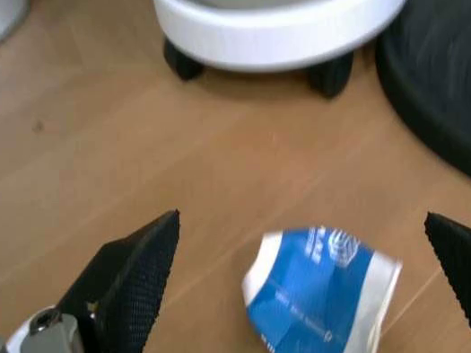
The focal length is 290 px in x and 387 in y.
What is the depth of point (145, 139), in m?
0.393
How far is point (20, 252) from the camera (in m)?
0.327
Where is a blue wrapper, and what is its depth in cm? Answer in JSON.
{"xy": [317, 288], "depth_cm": 22.5}
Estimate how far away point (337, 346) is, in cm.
21.2
